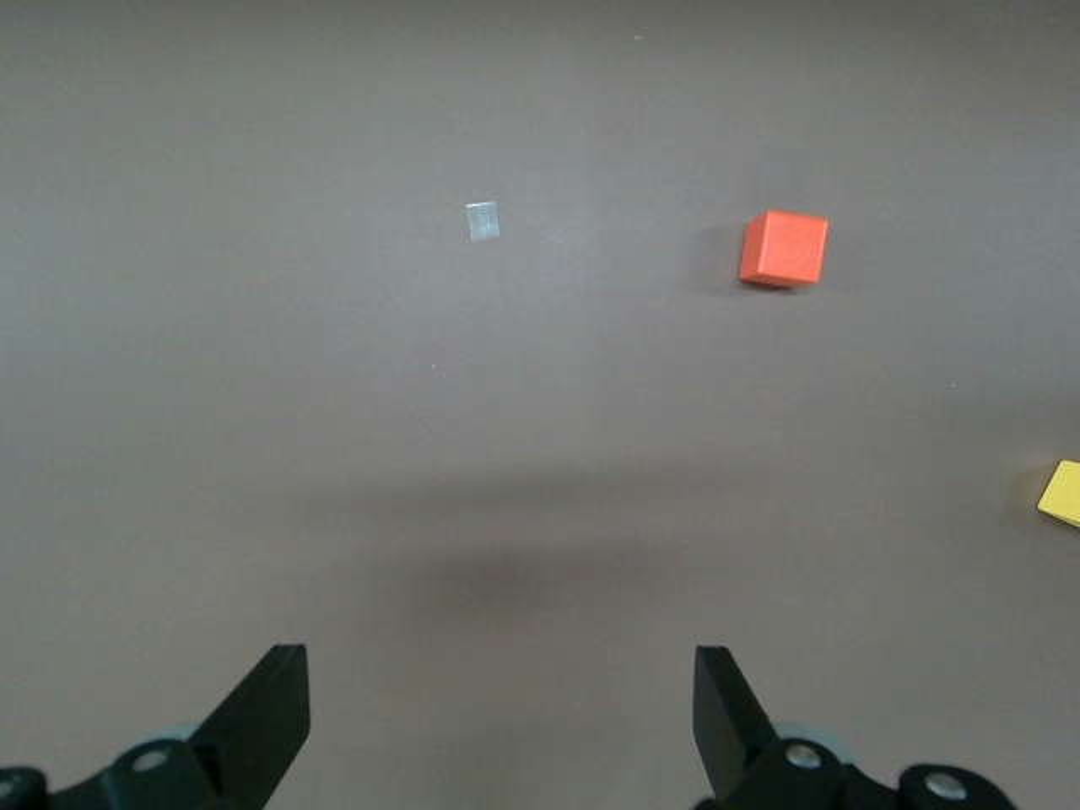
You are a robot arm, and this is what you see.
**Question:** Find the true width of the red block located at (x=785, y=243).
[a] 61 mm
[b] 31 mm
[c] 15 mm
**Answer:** a

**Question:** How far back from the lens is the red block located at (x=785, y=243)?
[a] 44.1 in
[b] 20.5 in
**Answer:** b

